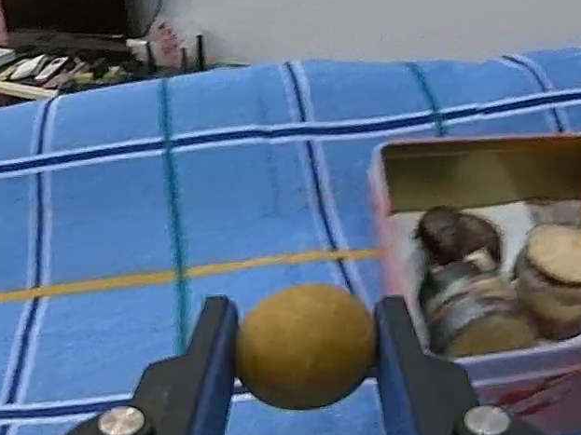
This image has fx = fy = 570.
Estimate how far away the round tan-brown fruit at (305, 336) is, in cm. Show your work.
Actual size ≈ 2.5 cm
Edge pixels: (305, 284), (305, 409)
Apparent size = 409 - 284 = 125 px
Depth = focal length * actual size / apparent size = 570 * 2.5 / 125 = 11.4 cm
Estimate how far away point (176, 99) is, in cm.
33.3
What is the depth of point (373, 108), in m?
0.33
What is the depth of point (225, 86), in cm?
33.9
